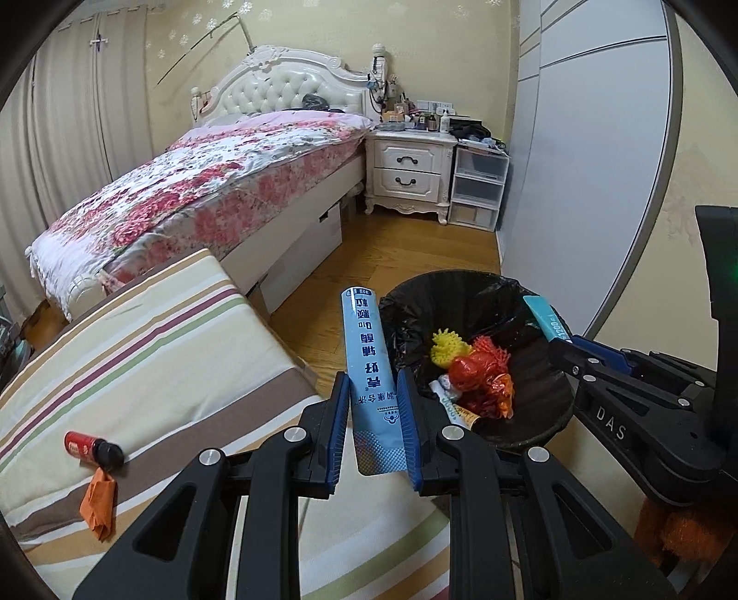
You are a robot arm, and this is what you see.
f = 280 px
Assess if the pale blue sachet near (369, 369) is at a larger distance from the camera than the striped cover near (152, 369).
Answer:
No
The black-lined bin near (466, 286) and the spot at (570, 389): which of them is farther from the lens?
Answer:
The black-lined bin near (466, 286)
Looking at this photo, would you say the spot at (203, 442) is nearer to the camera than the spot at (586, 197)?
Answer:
Yes
